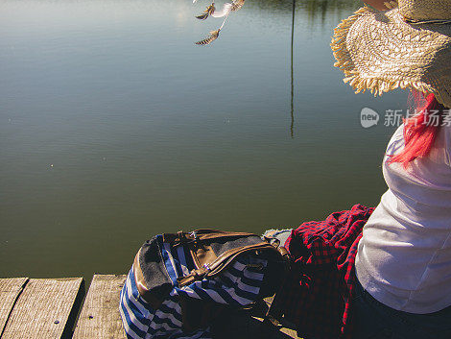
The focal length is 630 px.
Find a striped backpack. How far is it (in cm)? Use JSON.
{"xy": [197, 285], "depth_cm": 130.0}
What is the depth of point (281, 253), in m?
1.363
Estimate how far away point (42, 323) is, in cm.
149.1
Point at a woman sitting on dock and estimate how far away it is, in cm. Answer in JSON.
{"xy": [430, 147], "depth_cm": 115.8}
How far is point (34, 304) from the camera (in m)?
1.554
